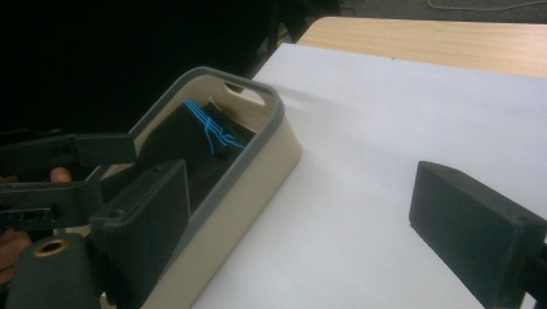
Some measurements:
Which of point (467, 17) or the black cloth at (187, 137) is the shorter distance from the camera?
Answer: the black cloth at (187, 137)
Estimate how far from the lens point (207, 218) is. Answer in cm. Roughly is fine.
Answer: roughly 25 cm
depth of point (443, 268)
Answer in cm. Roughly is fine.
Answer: roughly 22 cm
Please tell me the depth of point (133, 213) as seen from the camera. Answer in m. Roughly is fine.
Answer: roughly 0.06 m
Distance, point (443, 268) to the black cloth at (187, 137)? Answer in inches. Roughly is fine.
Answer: roughly 12 in
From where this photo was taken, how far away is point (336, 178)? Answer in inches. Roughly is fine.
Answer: roughly 12 in
